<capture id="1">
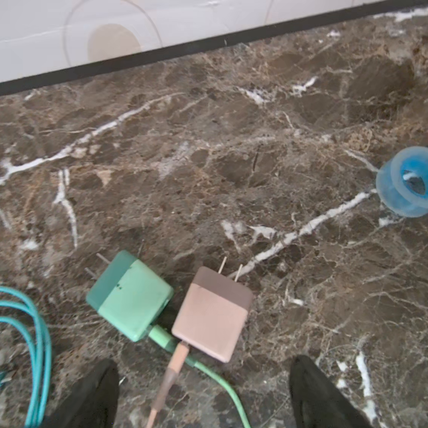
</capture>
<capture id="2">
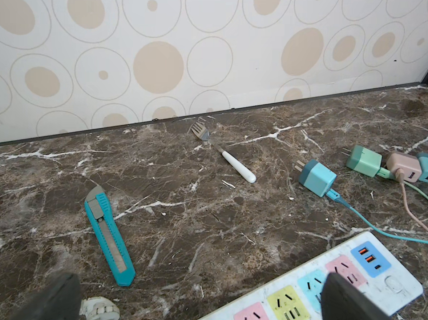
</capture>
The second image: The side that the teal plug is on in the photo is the right.
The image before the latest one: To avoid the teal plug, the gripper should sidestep right.
